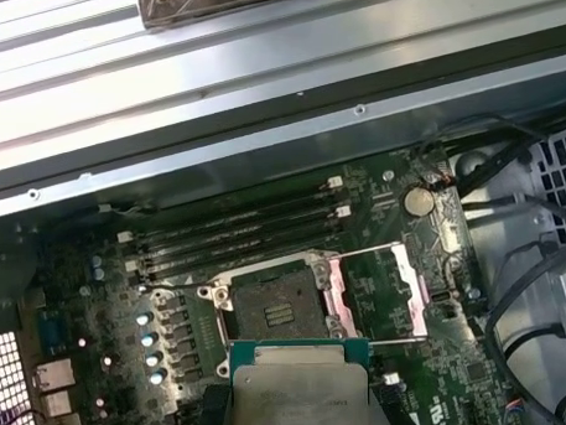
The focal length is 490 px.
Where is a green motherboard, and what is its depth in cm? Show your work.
Pixel: (151, 291)
Edges: (75, 372), (484, 294)
Size in pixels = √((484 − 75)² + (372 − 294)²) = 416 px
Actual size ≈ 28.3 cm
Distance from the camera = focal length × actual size ÷ size in pixels = 490 × 28.3 ÷ 416 = 33.3 cm
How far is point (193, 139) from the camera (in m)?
0.201
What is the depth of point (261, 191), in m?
0.346
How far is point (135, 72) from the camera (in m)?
0.380
